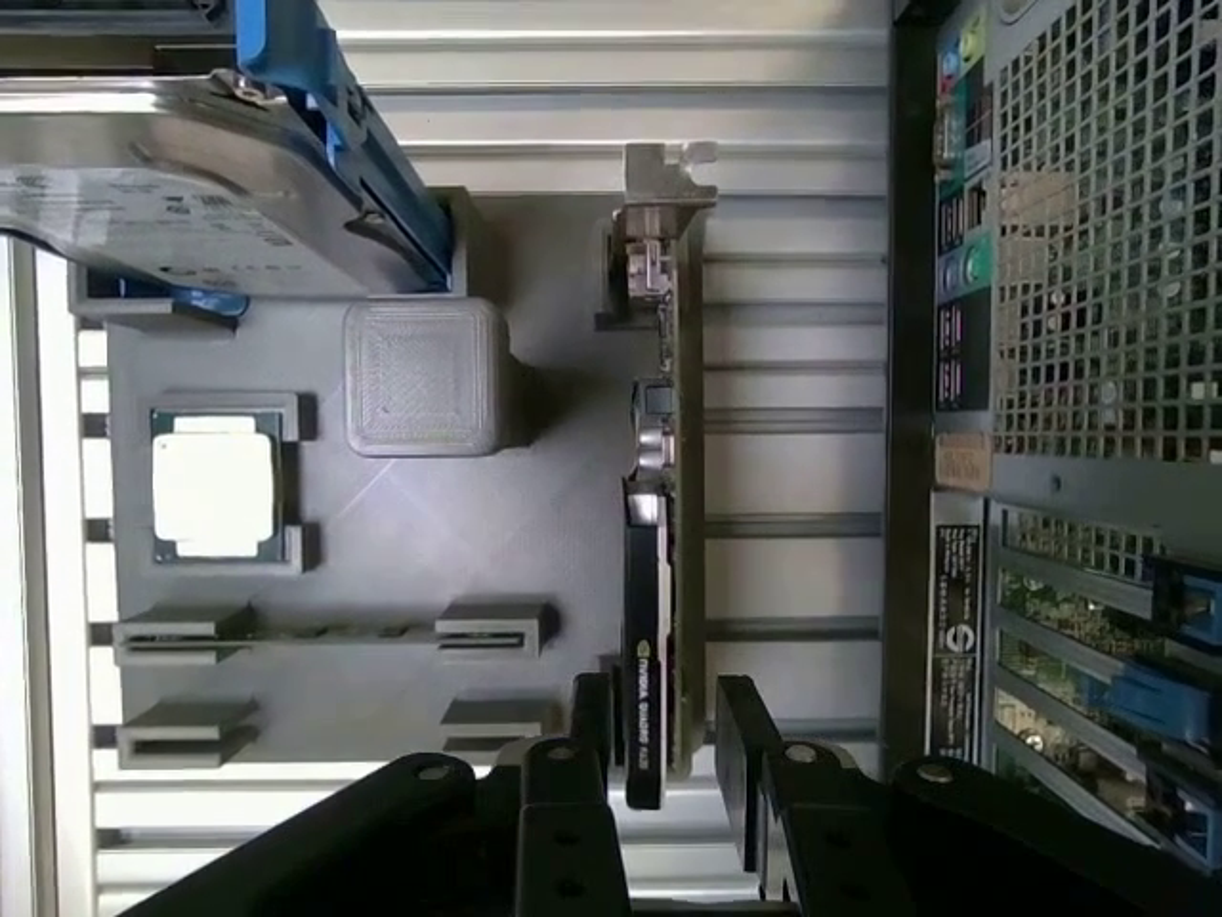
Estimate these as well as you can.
is the grey block thinner than 0.01 metres across -> no
I need to know which is nearer the camera, the hard drive or the processor chip. -> the hard drive
Need the farther of the grey block and the tray from the camera. -> the tray
How much distance lies between the tray at pixel x=518, y=554 and the processor chip at pixel x=216, y=486, point to point? -> 0.107 metres
